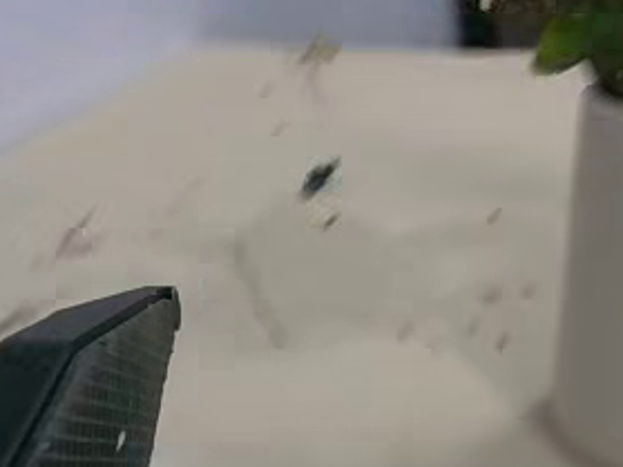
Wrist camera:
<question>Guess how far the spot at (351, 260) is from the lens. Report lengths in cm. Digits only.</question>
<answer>49.7</answer>
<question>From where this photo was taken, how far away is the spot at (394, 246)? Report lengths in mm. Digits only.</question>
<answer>504</answer>
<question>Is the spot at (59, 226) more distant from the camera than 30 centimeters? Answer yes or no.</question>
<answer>Yes</answer>
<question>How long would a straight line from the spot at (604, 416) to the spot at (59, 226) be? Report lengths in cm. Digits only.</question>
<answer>41.1</answer>
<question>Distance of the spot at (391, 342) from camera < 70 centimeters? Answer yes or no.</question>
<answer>Yes</answer>
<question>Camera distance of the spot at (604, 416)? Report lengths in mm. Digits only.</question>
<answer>303</answer>
